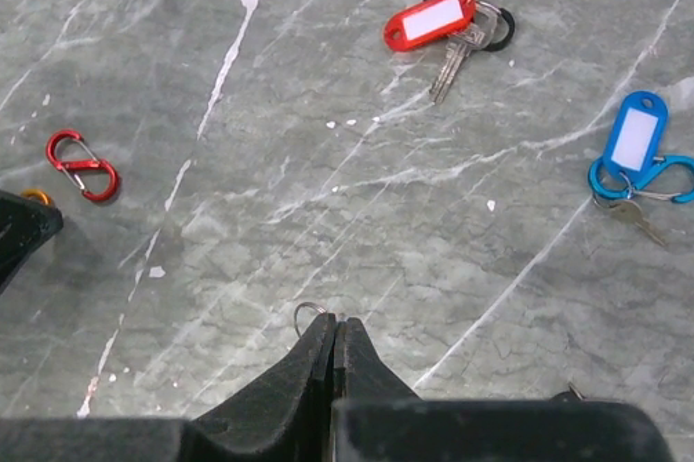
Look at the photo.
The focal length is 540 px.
Moving your eyes downward from the top of the picture, which do you hit first: the red key tag seen at 446,14 or the red S-shaped clip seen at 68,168?
the red key tag
A curtain is lowered over the photo from its top edge. Which of the red S-shaped clip or the red key tag seen at 446,14 gets covered first?
the red key tag
Which half of the frame is the better place to drop a tool that must not touch the blue key tag seen at 642,122, left or right?
left
If the red S-shaped clip got shoved away from the blue key tag seen at 642,122, would it move to the right from the camera's view?
no
Were this image turned on its side clockwise, would the small metal key seen at 476,37 be shown below or above the red S-shaped clip?
below
A crop window starts centred on the image; to move it farther from the small metal key seen at 476,37, should it slide left or right?
left
